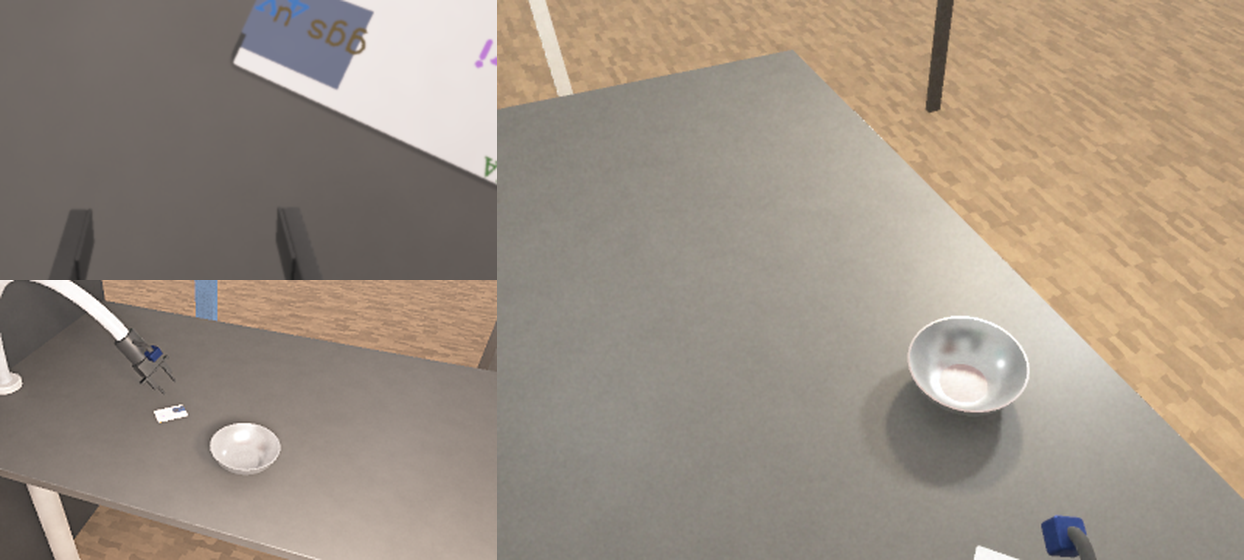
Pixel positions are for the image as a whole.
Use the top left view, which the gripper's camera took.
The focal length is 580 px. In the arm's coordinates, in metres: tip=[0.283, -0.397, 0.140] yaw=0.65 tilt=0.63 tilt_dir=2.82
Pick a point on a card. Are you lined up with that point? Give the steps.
Card: at (416, 41)
Going straight down, the gripper lands at: (236, 209)
Gap right in the image ≈ 0.055 m
Gap up in the image ≈ 0.047 m
Image right, in the arm's axes = (cos(yaw), sin(yaw)) = (cos(0.65), sin(0.65)) = (0.796, 0.605)
Image up, in the arm's axes = (-sin(yaw), cos(yaw)) = (-0.605, 0.796)
Move = gap right × image right + gap up × image up = 0.055 × (0.796, 0.605) + 0.047 × (-0.605, 0.796) = (0.015, 0.071) m
Target = tip + move = (0.283, -0.397) + (0.015, 0.071) = (0.298, -0.326) m
Length of the move = √(0.015² + 0.071²) = 0.073 m
Lined up (within 0.02 m)? 0.073 ≥ 0.02, so no
